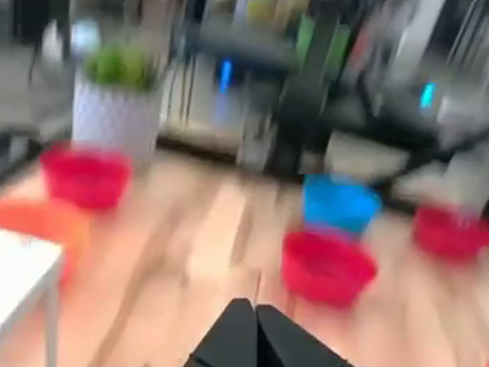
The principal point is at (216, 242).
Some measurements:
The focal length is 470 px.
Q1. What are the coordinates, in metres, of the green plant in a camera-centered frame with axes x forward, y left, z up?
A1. 0.688, 0.145, 0.261

